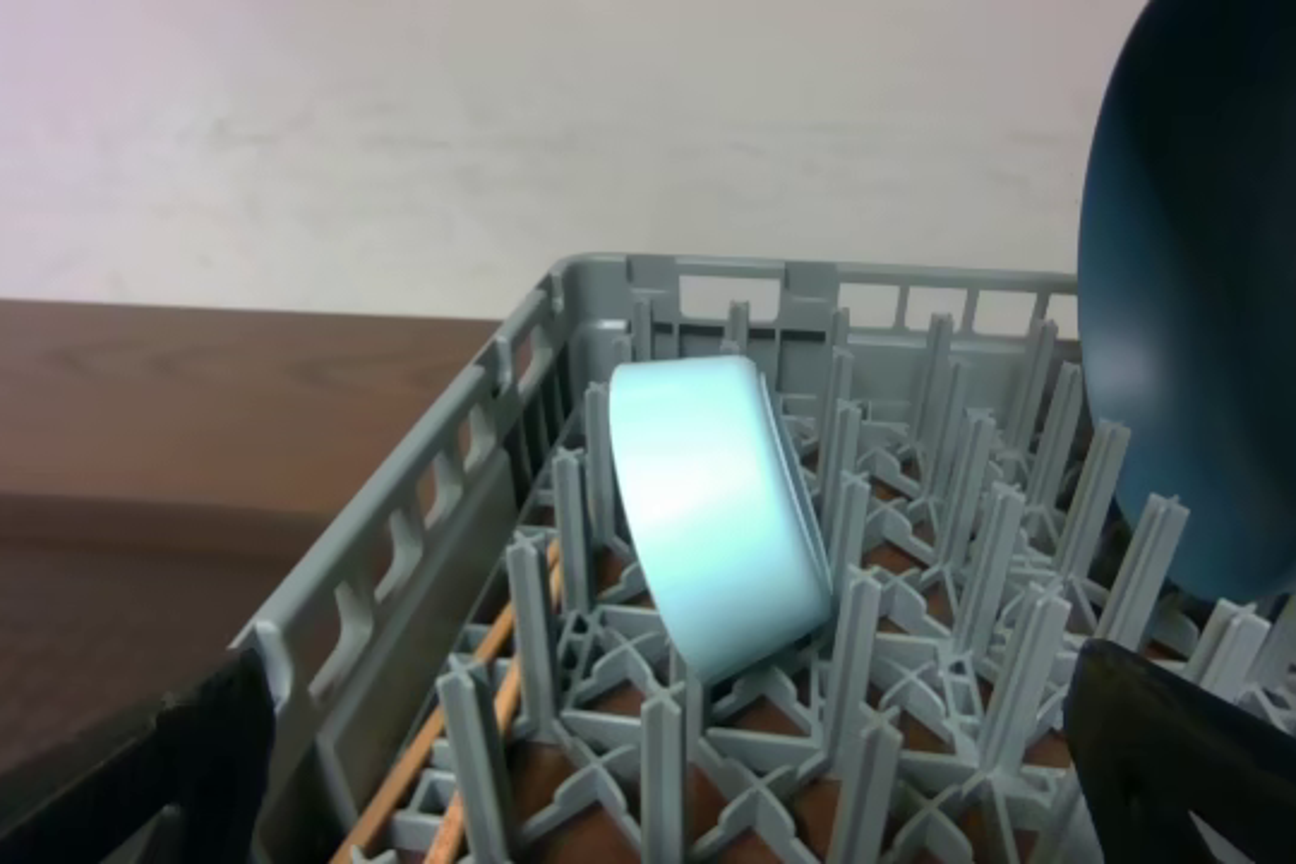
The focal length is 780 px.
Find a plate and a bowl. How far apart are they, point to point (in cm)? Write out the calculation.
Plate: at (1268, 265), depth ≈ 27.8 cm
Bowl: at (716, 519), depth ≈ 23.0 cm
Gap in the image plane ≈ 21.9 cm
Depth gap = 27.8 - 23.0 = 4.8 cm
Distance = √(gap in the image plane² + depth gap²) = √(21.9² + 4.8²) = 22.4 cm
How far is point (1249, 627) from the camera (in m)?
0.22
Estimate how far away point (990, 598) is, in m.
0.29
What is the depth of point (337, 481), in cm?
43.5
